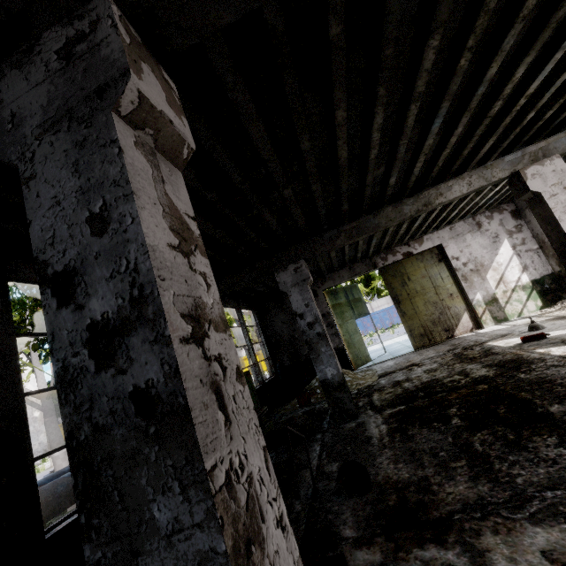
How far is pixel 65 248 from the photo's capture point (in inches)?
47.8

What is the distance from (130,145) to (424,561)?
3709 millimetres

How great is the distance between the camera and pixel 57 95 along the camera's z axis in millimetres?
1352

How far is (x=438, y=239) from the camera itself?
12.3 m

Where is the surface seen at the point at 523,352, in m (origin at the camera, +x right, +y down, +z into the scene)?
(5.81, 1.68, 6.83)

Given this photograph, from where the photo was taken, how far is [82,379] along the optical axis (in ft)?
3.63

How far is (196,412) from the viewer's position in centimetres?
102

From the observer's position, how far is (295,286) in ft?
23.3

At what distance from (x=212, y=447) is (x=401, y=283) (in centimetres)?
1296

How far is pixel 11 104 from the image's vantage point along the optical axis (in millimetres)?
1418

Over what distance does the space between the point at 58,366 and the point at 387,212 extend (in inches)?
275

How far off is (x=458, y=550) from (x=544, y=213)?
6.94 metres

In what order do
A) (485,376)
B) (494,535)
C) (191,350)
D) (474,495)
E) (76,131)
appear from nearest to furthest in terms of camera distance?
(191,350), (76,131), (494,535), (474,495), (485,376)

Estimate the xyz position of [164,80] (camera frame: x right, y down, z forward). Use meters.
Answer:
(-0.71, -1.22, 1.70)

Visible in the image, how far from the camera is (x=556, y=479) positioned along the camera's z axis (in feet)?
8.99

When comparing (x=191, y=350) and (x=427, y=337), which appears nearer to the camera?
(x=191, y=350)

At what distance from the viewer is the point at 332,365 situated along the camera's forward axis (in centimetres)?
665

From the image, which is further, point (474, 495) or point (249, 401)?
point (474, 495)

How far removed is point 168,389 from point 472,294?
44.5 ft

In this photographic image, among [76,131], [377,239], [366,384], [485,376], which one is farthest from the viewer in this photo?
[377,239]

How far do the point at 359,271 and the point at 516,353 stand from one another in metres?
6.77

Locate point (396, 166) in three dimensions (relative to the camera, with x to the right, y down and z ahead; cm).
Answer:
(217, -222, 540)

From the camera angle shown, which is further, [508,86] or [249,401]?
[508,86]
